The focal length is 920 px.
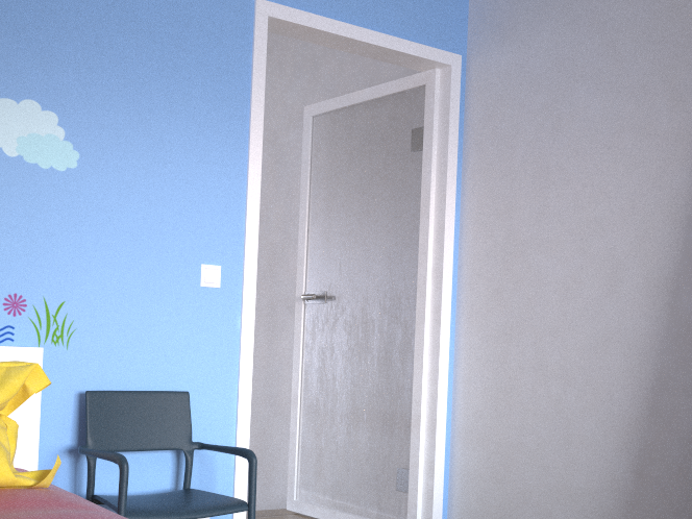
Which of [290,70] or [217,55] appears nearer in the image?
[217,55]

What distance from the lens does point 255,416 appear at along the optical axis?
17.3ft

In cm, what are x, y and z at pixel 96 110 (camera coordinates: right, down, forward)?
(-84, -50, 310)

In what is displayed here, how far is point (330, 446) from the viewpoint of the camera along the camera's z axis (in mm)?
4412

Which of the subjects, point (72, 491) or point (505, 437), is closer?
point (72, 491)

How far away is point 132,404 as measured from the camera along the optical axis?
3.05 m

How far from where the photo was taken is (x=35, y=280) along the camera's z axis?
294 centimetres

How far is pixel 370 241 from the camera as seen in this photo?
4.33 meters

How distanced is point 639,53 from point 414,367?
1528 mm

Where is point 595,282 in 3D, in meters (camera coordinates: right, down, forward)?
(0.91, 0.09, 3.45)

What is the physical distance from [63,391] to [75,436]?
0.52ft

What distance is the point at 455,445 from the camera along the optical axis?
3944mm

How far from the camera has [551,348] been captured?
3580 millimetres

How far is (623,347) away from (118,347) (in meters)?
1.77

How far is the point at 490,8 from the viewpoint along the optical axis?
13.3 feet

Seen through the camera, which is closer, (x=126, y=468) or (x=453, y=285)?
(x=126, y=468)

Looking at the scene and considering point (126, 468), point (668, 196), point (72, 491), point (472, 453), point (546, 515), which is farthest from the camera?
point (472, 453)

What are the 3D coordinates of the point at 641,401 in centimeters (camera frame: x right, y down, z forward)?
(102, 50, 324)

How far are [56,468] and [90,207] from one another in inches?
41.4

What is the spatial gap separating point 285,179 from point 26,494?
10.9ft

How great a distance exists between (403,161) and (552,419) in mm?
1357

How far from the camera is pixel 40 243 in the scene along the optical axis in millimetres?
2954

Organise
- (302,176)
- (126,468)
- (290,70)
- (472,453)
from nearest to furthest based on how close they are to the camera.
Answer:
1. (126,468)
2. (472,453)
3. (302,176)
4. (290,70)
